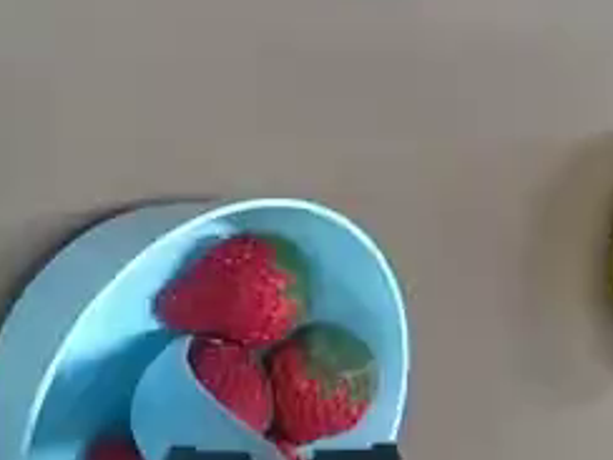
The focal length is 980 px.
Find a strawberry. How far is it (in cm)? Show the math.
Pixel: (239, 292)
Edges: (180, 274), (305, 301)
Size in pixels = sqrt((305 - 180)^2 + (301 - 274)^2) = 128 px
Actual size ≈ 3.4 cm
Depth = focal length * actual size / size in pixels = 980 * 3.4 / 128 = 26.0 cm
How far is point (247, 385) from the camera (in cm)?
25.2
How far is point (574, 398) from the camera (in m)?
0.415
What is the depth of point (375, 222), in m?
0.322
